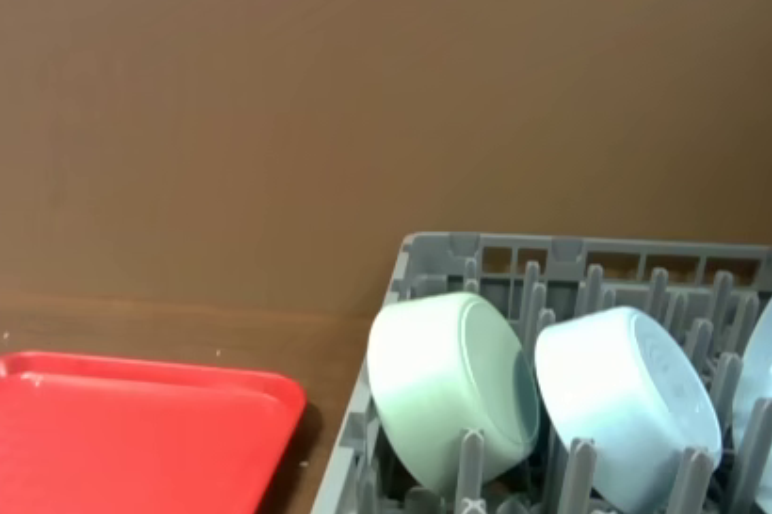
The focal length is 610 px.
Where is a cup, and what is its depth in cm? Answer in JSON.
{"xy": [622, 388], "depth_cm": 30.0}
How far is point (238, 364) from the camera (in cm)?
55.6
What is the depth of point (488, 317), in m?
0.350
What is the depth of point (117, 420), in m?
0.467
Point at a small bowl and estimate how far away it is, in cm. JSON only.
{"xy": [447, 364], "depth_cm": 30.5}
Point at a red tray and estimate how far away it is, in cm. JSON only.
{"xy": [125, 445], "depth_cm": 43.7}
